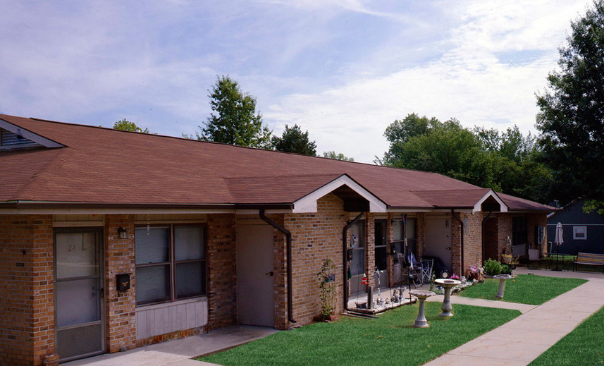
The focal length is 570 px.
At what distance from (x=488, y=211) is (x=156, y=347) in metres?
15.3

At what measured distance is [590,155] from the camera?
25355 millimetres

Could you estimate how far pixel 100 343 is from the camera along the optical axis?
10.2 meters

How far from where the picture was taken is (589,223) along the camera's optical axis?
39.1 metres

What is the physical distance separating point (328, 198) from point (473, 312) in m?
4.71

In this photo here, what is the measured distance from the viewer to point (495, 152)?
5955 cm

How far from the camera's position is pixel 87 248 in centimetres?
1006

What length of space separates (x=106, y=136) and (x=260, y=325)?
603 cm

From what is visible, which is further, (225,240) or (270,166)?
(270,166)

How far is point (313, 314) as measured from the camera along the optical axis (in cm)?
1268

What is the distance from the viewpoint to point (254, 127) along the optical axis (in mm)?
50219

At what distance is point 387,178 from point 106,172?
1347cm

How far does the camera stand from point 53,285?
9375 millimetres

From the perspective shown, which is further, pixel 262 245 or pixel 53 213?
pixel 262 245

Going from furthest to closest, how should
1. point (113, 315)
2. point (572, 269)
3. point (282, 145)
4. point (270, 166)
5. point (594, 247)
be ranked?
point (282, 145) > point (594, 247) > point (572, 269) > point (270, 166) > point (113, 315)

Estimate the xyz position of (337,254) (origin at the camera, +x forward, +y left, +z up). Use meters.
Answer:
(13.50, -0.85, -1.71)

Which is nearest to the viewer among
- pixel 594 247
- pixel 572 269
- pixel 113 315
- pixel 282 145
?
pixel 113 315

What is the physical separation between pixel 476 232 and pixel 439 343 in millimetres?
10938

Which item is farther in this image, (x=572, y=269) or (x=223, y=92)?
(x=223, y=92)

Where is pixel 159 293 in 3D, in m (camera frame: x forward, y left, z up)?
(11.23, 2.72, -2.11)

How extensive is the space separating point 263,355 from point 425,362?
8.98 ft

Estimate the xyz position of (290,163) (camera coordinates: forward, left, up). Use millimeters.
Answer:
(18545, 353, 625)

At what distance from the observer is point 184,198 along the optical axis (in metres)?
10.9
